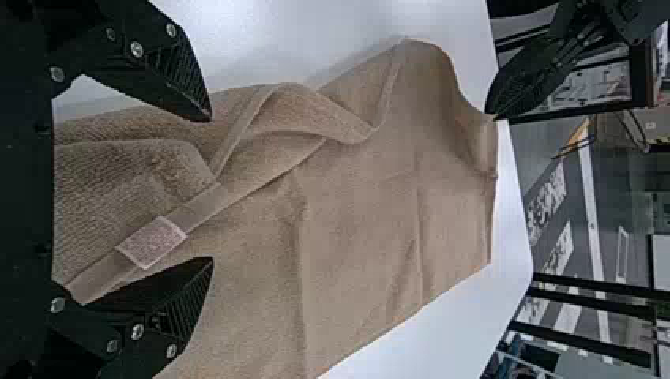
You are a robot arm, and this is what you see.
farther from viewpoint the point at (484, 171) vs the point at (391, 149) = point at (484, 171)
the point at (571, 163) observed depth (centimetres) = 408
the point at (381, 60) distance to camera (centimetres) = 37
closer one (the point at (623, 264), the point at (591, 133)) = point at (591, 133)
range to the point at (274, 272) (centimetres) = 29
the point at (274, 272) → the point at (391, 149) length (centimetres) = 20
